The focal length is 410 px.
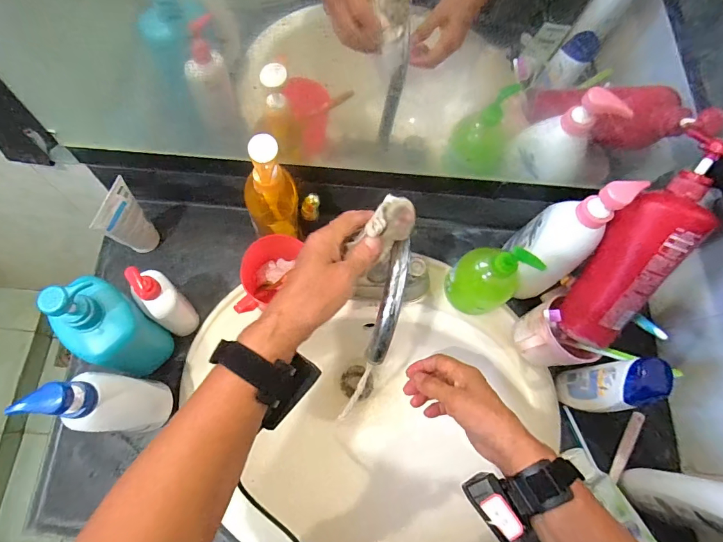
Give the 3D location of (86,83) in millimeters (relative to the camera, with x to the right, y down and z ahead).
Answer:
(-362, -245, 498)

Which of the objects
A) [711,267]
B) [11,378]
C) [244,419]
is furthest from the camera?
[11,378]

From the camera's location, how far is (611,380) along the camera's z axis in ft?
1.735

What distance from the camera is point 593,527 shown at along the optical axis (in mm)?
369

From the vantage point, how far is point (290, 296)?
0.326 metres

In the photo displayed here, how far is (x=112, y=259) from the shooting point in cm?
63.3

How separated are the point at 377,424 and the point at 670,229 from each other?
19.30 inches

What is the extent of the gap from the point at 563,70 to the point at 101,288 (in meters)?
0.745

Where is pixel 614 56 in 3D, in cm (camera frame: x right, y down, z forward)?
(46.7, -40.3, 81.7)

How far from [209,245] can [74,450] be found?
14.20 inches

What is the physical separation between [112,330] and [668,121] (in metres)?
0.682

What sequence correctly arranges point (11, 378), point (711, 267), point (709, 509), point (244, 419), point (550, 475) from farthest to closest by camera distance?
point (11, 378)
point (711, 267)
point (709, 509)
point (550, 475)
point (244, 419)

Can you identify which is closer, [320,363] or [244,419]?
[244,419]

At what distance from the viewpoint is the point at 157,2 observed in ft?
1.866

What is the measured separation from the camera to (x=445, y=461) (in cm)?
65.6

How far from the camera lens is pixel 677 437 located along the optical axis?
63.3 cm

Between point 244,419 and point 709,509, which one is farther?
point 709,509

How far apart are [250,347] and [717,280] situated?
24.77 inches

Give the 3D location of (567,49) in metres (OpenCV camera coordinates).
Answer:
(0.323, -0.354, 0.687)

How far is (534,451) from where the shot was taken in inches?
16.08

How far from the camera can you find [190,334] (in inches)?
23.39

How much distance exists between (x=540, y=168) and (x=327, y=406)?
0.501 meters

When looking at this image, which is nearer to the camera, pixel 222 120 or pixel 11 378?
pixel 222 120
